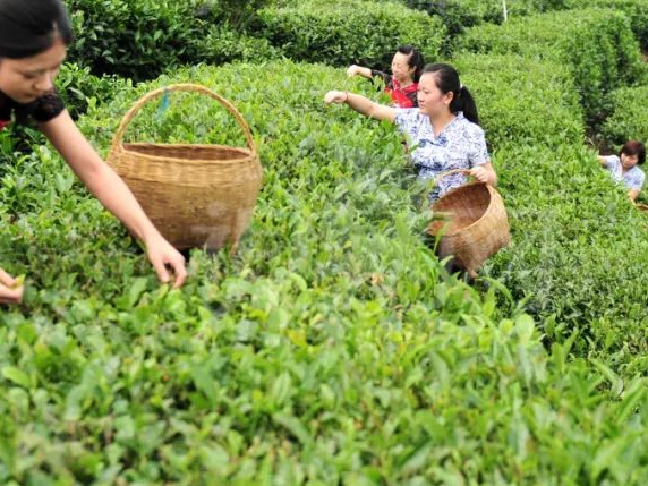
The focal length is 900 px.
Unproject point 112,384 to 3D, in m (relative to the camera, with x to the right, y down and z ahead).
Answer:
(-0.49, 0.33, 2.16)

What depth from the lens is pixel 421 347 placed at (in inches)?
92.2

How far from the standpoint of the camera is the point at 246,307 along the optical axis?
2518mm

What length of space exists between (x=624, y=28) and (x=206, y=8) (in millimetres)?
8695

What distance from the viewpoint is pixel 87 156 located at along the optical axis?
282 cm

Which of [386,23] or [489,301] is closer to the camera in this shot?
[489,301]

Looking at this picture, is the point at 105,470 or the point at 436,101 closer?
the point at 105,470

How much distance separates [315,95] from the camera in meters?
5.64

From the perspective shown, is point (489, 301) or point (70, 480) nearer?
point (70, 480)

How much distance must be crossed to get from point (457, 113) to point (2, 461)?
153 inches

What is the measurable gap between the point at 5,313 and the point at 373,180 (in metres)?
2.01

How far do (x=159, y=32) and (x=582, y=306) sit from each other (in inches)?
203

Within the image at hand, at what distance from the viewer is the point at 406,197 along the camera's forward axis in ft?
14.6

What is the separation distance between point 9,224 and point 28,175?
88 centimetres

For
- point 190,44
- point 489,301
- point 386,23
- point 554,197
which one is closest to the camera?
point 489,301

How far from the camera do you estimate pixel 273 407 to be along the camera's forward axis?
206 centimetres

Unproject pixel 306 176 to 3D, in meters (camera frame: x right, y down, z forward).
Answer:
(-0.08, -0.31, 4.12)

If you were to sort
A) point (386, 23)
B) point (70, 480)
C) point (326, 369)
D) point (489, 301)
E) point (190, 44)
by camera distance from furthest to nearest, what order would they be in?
point (386, 23)
point (190, 44)
point (489, 301)
point (326, 369)
point (70, 480)

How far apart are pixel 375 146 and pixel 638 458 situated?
323 centimetres

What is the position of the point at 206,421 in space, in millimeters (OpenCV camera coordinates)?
(-254, 390, 1995)

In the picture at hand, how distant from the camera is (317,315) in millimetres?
2538

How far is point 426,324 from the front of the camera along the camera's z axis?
8.65ft

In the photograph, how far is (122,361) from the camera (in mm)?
2255
